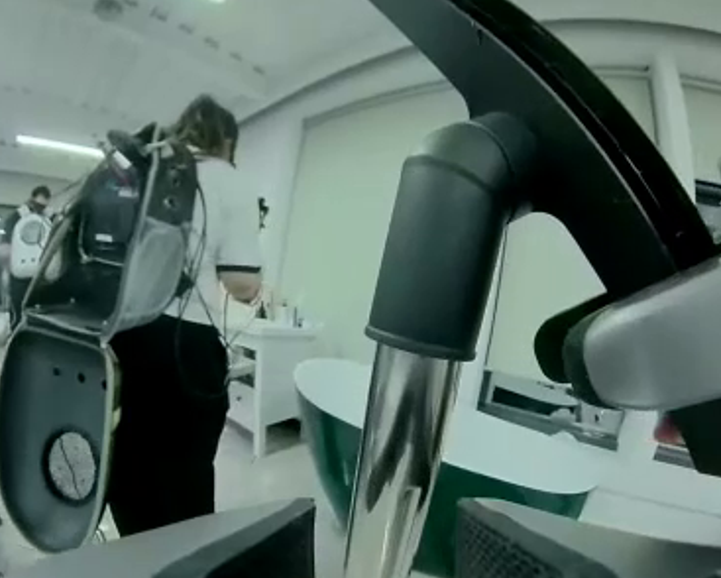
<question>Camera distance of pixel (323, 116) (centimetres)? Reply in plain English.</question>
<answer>In camera coordinates, pixel (323, 116) has a depth of 255cm.</answer>
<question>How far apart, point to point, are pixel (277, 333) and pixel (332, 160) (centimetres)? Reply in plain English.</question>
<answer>The actual distance between pixel (277, 333) and pixel (332, 160) is close to 150cm.</answer>
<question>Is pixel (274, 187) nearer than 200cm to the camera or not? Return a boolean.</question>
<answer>False</answer>
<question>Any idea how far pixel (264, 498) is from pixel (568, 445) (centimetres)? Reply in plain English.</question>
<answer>Straight-line distance, pixel (264, 498) to pixel (568, 445): 142cm.</answer>
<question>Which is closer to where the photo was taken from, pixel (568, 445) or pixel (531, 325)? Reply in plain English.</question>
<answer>In this photo, of pixel (568, 445) and pixel (531, 325), the one closer to the camera is pixel (568, 445).</answer>
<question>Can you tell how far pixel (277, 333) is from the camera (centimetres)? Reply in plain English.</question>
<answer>The camera is separated from pixel (277, 333) by 167cm.</answer>
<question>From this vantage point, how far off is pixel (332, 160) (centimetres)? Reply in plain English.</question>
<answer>The camera is separated from pixel (332, 160) by 240cm.</answer>
